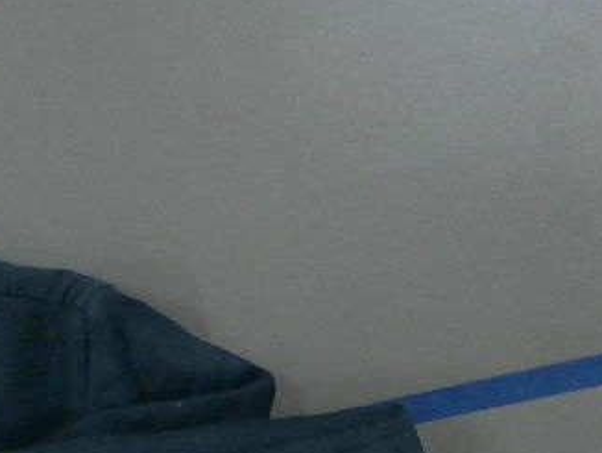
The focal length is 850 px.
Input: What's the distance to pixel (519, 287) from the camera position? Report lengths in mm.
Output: about 277 mm
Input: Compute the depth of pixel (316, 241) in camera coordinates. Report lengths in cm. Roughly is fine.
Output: about 29 cm
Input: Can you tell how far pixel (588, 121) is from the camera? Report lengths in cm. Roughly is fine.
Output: about 28 cm
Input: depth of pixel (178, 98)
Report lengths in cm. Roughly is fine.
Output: about 31 cm
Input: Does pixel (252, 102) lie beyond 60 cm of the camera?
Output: no
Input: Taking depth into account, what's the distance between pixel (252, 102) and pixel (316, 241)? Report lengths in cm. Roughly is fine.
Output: about 6 cm
